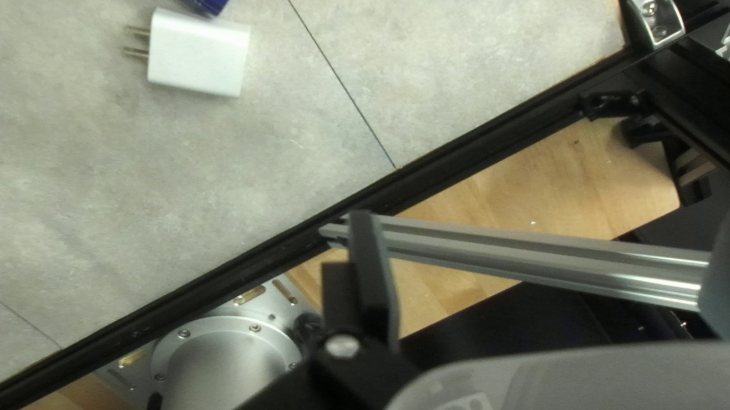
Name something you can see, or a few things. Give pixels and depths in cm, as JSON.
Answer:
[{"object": "white charger", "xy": [198, 54], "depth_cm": 32.3}]

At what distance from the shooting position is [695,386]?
0.258ft

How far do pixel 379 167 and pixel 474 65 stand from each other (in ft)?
0.292

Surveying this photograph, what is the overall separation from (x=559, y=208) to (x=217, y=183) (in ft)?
0.812

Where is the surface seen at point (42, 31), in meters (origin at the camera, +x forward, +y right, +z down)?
(0.330, -0.182, -0.098)

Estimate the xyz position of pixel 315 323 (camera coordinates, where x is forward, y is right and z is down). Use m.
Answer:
(0.486, -0.041, 0.098)

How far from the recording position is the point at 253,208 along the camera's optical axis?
16.24 inches

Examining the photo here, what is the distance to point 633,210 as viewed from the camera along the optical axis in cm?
45.8

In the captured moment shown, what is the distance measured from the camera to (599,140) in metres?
0.421

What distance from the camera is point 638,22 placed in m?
0.368

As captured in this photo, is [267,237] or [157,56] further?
[267,237]

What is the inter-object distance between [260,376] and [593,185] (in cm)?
28.1

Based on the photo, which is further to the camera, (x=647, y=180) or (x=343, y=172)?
(x=647, y=180)

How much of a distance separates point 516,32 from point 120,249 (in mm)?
301

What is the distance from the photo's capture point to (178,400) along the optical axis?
405 mm

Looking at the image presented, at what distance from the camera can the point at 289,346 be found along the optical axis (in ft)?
1.627

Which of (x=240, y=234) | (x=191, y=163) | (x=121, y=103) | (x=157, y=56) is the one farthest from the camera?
(x=240, y=234)

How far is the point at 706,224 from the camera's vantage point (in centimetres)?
49.3
